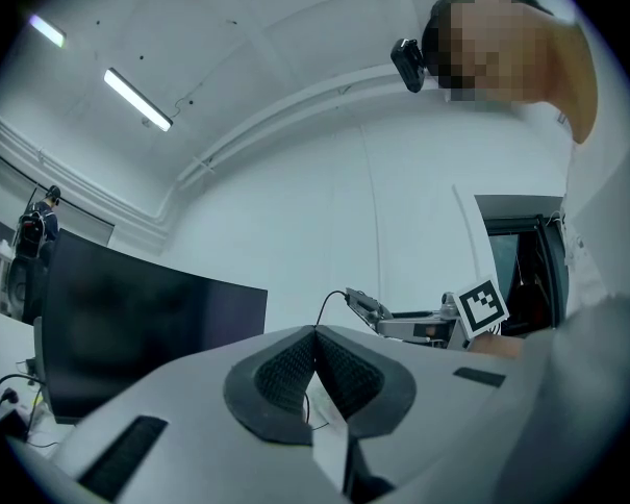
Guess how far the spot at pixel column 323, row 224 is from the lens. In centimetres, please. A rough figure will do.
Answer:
104 centimetres
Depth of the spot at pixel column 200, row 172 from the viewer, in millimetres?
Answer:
1917 millimetres
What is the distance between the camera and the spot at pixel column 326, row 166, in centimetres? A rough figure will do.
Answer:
122 centimetres
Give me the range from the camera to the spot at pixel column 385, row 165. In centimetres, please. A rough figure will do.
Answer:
98 centimetres
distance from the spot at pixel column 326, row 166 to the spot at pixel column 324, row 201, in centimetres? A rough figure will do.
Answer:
38 centimetres
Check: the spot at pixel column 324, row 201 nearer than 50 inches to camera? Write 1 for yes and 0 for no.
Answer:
1
